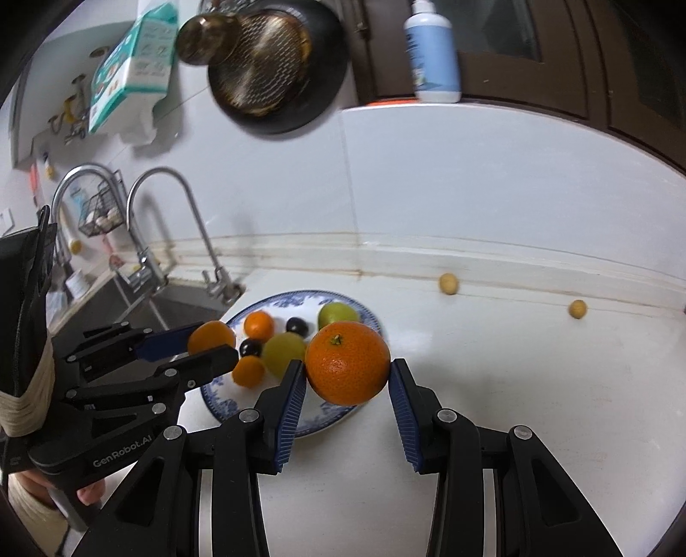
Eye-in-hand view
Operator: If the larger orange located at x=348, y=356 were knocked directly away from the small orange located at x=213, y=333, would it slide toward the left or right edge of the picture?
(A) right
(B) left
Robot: A
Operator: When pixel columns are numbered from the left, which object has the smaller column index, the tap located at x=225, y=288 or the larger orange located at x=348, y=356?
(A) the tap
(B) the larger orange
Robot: A
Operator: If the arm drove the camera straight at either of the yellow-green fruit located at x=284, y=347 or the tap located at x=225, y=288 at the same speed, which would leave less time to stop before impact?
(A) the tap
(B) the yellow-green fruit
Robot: B
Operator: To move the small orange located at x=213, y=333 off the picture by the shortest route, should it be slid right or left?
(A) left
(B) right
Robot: A
